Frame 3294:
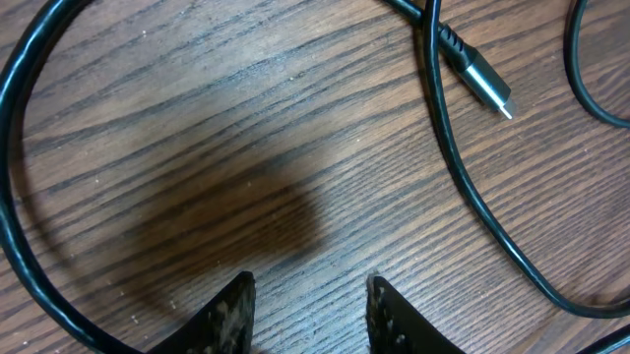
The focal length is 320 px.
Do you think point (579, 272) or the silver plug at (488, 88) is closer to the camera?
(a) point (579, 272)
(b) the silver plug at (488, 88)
b
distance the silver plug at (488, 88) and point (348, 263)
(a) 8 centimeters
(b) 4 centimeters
a
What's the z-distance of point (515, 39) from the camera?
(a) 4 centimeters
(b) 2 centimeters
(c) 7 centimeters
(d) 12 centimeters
d
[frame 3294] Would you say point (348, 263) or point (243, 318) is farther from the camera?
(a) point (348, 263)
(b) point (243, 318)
a
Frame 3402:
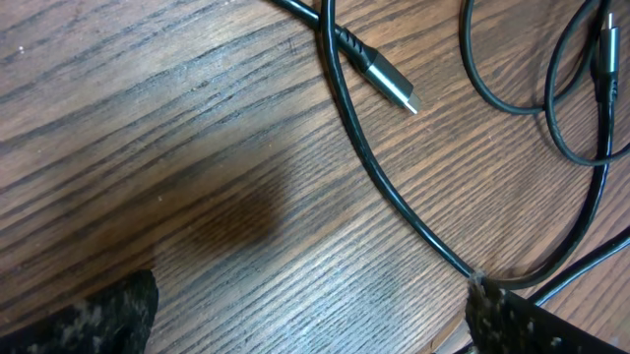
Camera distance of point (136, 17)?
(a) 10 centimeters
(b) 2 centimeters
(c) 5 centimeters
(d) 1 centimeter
a
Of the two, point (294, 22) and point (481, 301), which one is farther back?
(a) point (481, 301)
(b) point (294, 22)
b
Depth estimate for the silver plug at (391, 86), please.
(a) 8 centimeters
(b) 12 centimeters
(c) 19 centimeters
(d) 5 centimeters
b
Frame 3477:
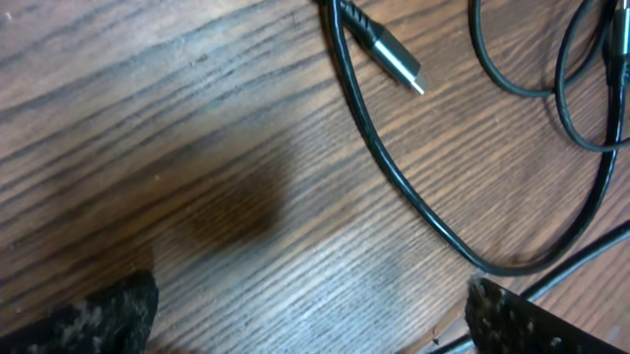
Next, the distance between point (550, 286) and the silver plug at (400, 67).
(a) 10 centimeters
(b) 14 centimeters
b
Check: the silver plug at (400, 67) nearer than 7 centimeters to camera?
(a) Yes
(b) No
b
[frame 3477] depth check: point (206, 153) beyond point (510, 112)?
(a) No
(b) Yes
a
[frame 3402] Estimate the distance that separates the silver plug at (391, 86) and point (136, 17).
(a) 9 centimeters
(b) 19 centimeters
a
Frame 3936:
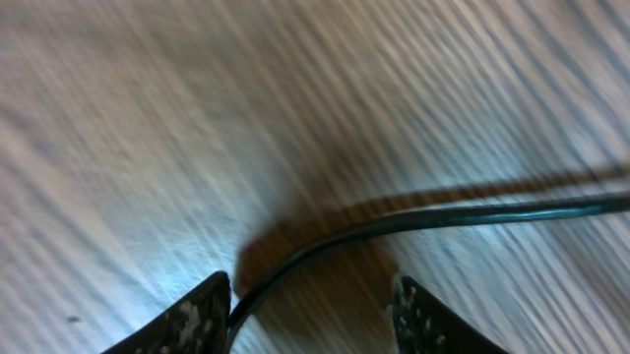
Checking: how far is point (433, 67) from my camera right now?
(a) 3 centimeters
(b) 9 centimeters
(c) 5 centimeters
b
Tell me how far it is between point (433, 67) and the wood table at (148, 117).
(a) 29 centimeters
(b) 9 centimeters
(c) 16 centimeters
b
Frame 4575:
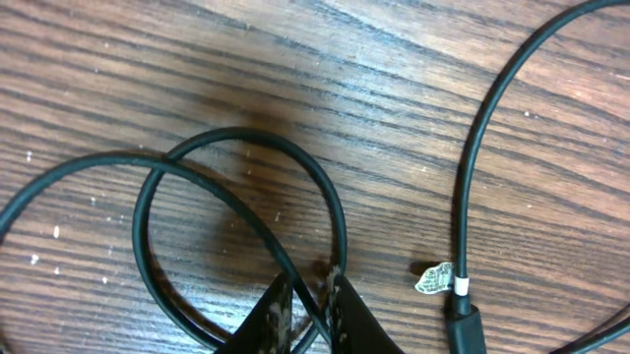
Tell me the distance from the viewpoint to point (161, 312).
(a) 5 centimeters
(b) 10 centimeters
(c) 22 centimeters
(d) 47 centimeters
b
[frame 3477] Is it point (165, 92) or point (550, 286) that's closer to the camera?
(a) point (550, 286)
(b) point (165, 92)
b
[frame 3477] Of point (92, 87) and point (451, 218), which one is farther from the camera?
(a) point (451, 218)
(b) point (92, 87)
a
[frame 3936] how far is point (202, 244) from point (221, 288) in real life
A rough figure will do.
2 centimeters
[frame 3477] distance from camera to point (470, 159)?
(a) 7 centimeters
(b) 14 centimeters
b
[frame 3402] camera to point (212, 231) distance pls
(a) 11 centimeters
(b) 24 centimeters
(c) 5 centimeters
a
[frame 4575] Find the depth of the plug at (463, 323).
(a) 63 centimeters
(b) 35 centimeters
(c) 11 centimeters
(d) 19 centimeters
c
